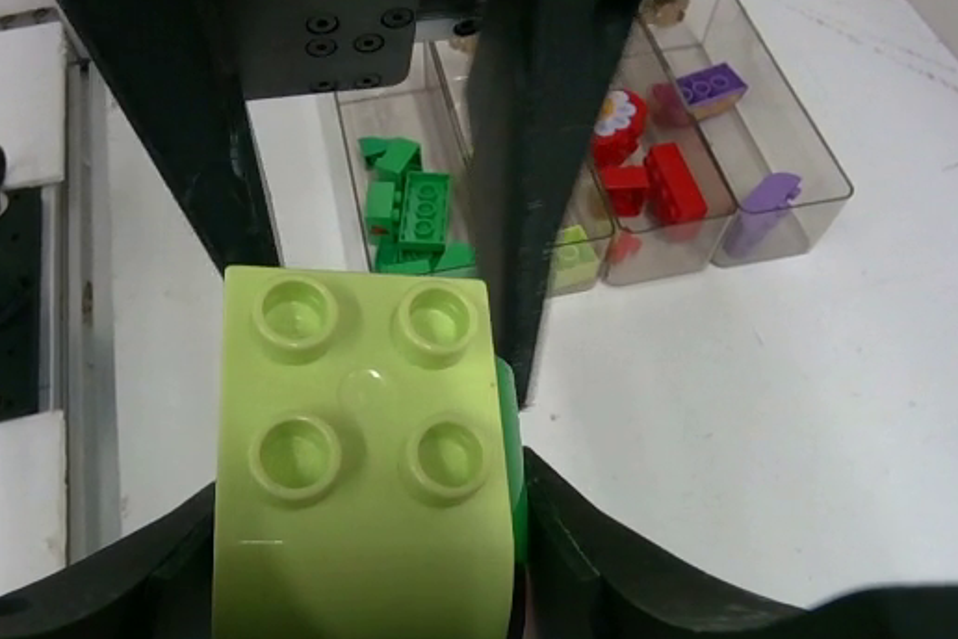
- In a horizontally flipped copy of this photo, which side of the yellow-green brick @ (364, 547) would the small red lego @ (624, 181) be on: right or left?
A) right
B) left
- B) left
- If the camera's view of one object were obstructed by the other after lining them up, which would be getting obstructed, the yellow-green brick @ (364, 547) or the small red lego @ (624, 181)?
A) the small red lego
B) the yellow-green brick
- A) the small red lego
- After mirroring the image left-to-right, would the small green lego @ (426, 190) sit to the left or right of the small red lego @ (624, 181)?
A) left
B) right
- B) right
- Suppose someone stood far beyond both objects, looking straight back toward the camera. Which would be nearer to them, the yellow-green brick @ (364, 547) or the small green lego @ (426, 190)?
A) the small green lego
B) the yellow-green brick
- A) the small green lego
